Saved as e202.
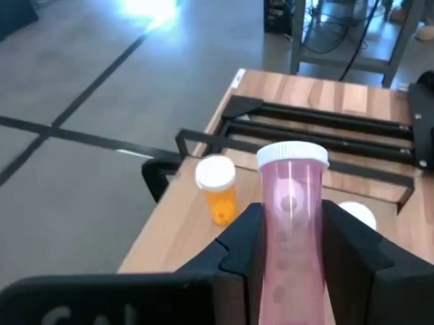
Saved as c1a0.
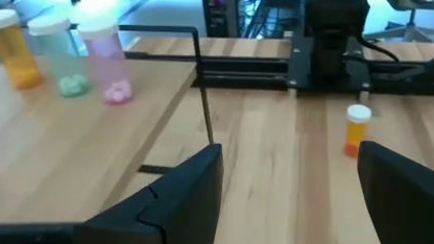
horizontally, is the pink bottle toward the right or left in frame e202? right
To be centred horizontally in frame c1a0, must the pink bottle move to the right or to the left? right
